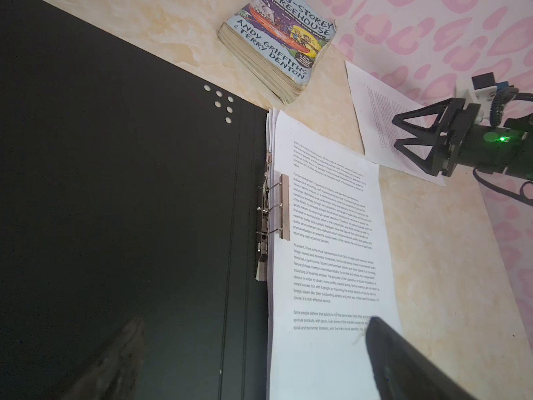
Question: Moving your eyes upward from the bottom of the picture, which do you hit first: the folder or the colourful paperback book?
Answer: the folder

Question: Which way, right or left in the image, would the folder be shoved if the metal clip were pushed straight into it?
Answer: left

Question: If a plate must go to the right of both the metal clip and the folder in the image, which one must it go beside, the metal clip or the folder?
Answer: the metal clip

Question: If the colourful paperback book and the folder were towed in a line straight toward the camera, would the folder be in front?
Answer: yes

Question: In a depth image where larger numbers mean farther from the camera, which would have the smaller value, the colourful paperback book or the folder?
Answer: the folder

